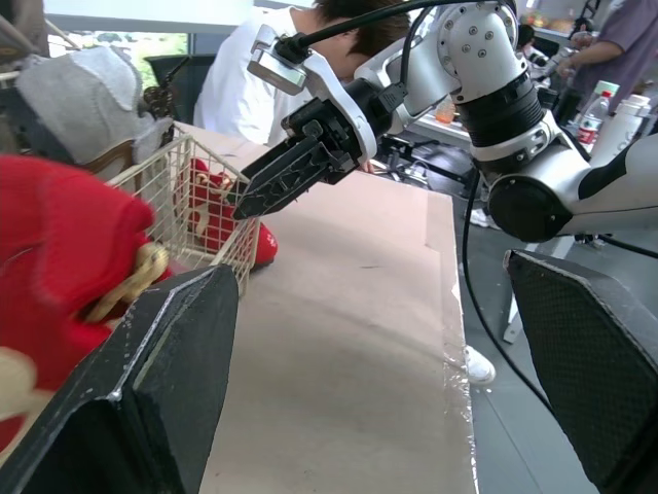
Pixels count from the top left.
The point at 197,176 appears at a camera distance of 0.34 meters.
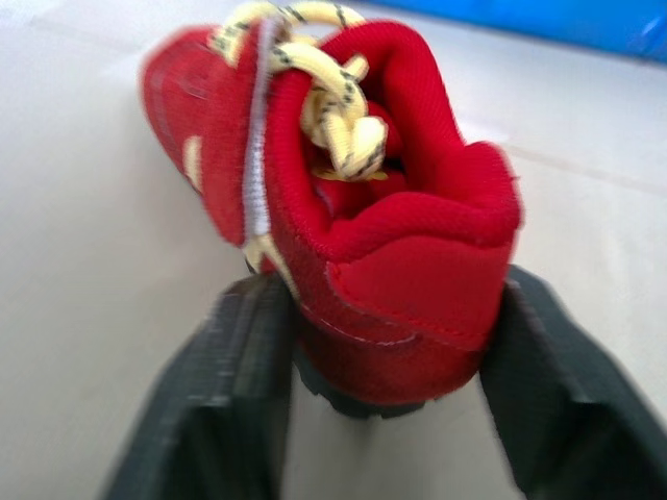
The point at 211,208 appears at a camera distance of 0.08 meters.
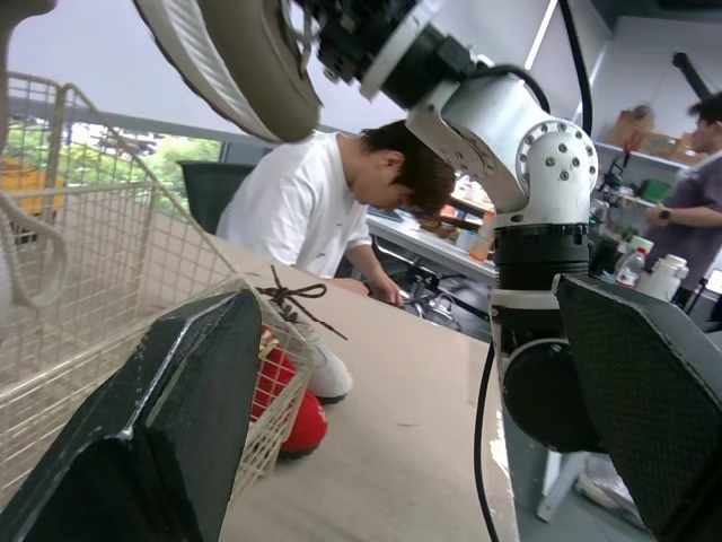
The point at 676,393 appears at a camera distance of 0.06 meters.
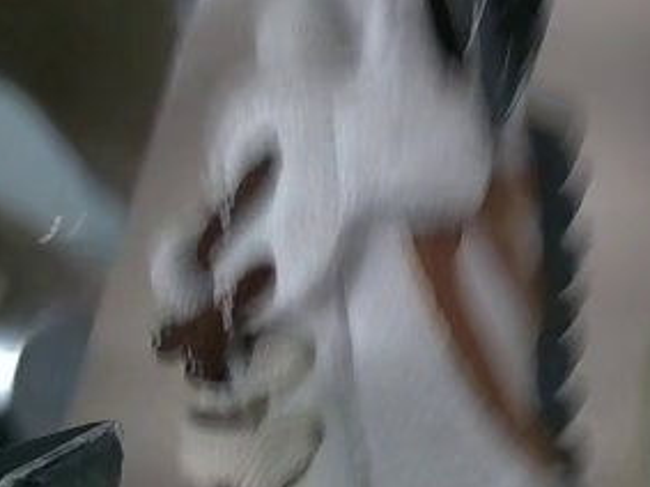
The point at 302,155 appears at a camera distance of 0.14 meters.
